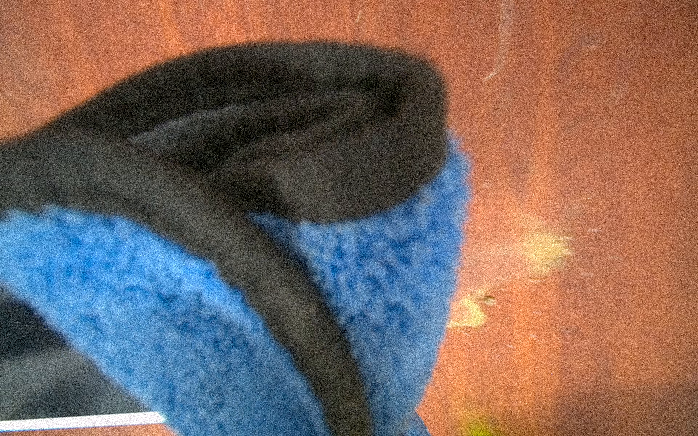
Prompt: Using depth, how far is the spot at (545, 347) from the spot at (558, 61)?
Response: ~17cm

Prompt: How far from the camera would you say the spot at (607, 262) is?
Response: ~16cm

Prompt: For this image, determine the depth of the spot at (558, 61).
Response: ~14cm

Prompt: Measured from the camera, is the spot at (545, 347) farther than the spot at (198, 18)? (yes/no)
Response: yes

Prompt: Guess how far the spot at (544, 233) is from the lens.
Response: ~15cm

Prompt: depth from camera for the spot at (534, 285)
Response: ~16cm

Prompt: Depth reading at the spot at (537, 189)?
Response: ~15cm

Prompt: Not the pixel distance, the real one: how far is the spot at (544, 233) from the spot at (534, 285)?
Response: ~3cm

